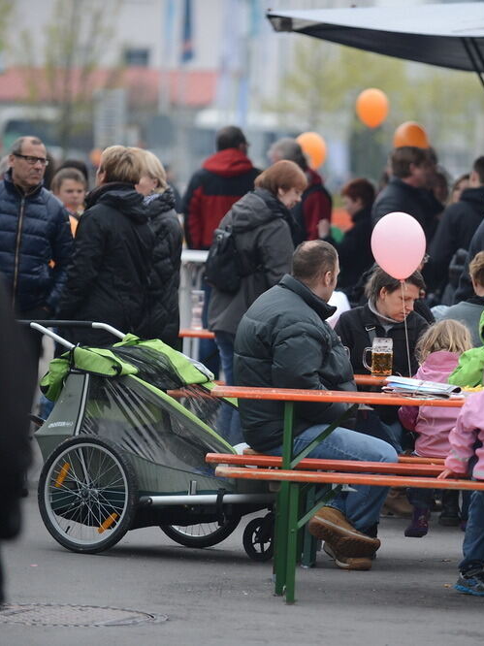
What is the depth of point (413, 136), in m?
33.937
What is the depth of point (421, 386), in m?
15.508
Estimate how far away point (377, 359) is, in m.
17.750
